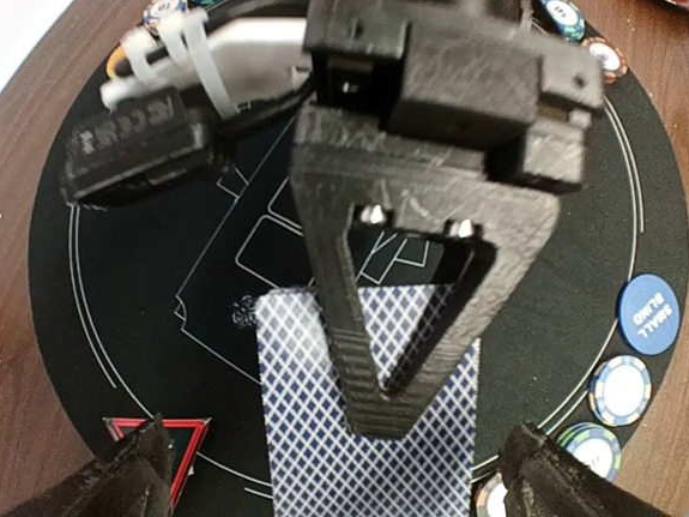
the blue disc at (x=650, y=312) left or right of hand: right
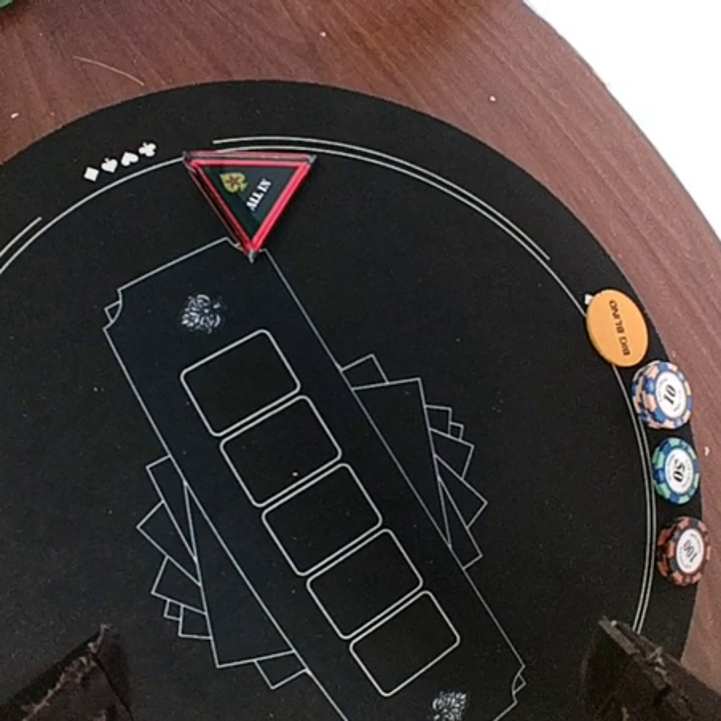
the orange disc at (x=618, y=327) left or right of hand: right
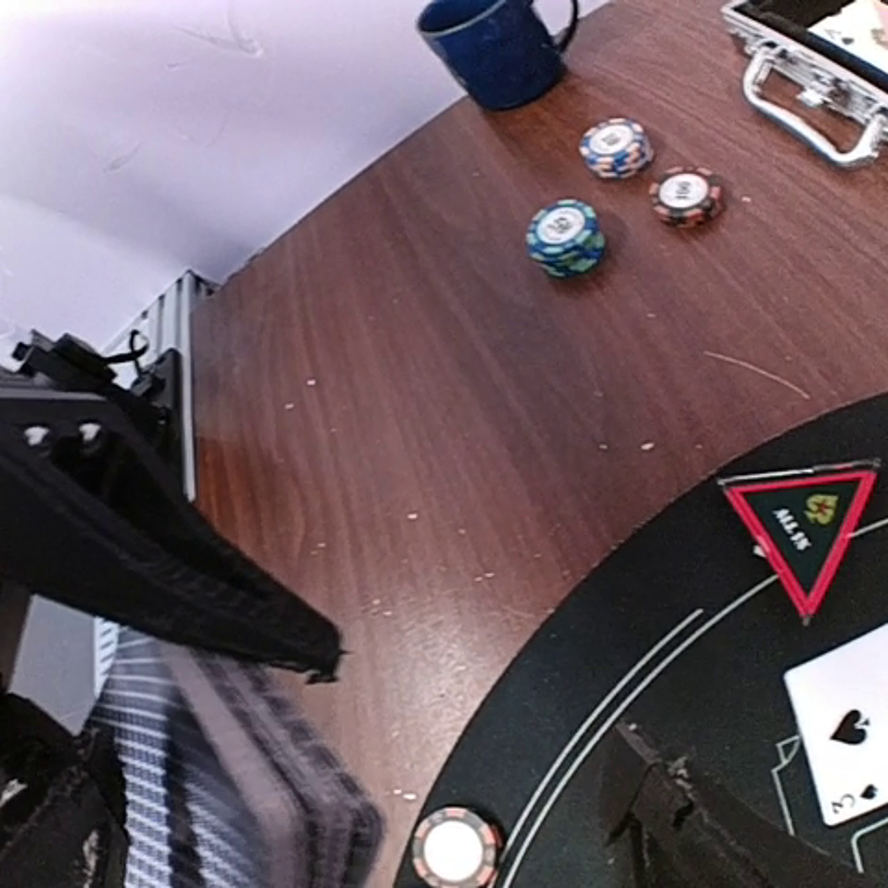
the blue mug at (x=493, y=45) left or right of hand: right
